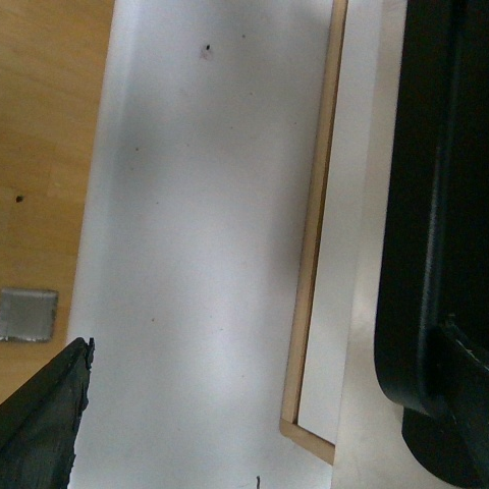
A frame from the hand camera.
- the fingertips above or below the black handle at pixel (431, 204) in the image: Below
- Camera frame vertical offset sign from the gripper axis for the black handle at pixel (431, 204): Up
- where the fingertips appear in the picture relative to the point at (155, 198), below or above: Below
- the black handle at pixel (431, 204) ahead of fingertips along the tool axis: 1.2 cm
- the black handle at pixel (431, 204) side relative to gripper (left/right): Right
